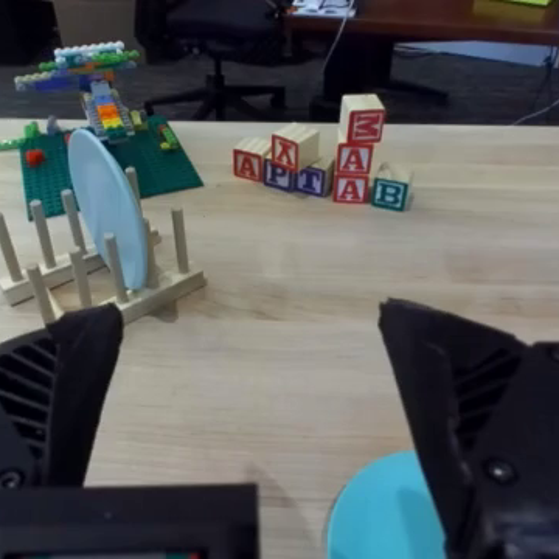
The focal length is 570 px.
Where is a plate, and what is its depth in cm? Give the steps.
Pixel: (101, 185)
Edges: (74, 132), (143, 283)
Apparent size = sqrt((143 - 74)^2 + (283 - 132)^2) = 166 px
Actual size ≈ 10.9 cm
Depth = focal length * actual size / apparent size = 570 * 10.9 / 166 = 37.4 cm
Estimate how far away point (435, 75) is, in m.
2.89
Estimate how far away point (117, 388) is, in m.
0.36
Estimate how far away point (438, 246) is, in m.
0.46
